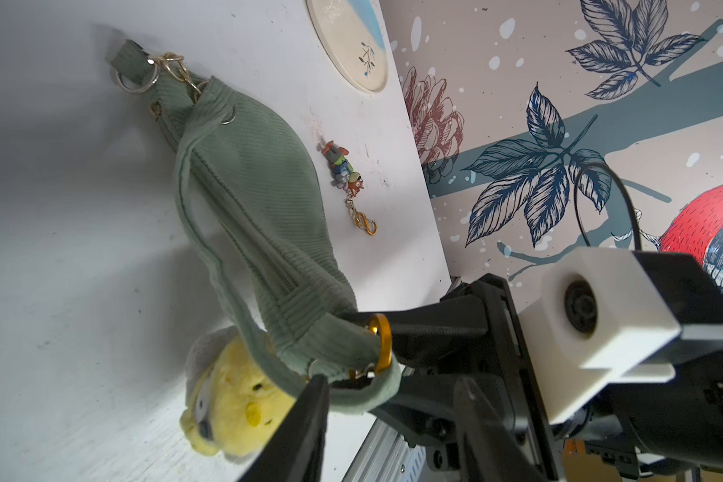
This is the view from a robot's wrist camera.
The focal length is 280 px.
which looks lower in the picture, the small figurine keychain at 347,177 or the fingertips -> In the picture, the fingertips appear lower than the small figurine keychain at 347,177.
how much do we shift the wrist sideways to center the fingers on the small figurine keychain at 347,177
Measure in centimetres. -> From here, 7 centimetres to the left.
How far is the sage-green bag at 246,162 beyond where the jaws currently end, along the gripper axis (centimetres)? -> 18 centimetres from the fingertips.
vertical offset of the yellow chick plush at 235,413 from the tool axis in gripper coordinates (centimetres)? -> It's 6 centimetres down.
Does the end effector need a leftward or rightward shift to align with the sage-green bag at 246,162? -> Left, I think.
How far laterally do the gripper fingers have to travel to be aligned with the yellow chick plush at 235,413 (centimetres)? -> Roughly 8 centimetres to the left.
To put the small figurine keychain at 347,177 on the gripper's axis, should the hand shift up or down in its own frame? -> Shift down.
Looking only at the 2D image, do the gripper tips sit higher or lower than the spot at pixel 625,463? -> The gripper tips are higher in the 2D image.
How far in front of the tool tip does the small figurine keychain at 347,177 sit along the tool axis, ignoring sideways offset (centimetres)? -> The small figurine keychain at 347,177 is 33 centimetres ahead.
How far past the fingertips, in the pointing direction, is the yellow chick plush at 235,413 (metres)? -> Looks like 0.03 metres.
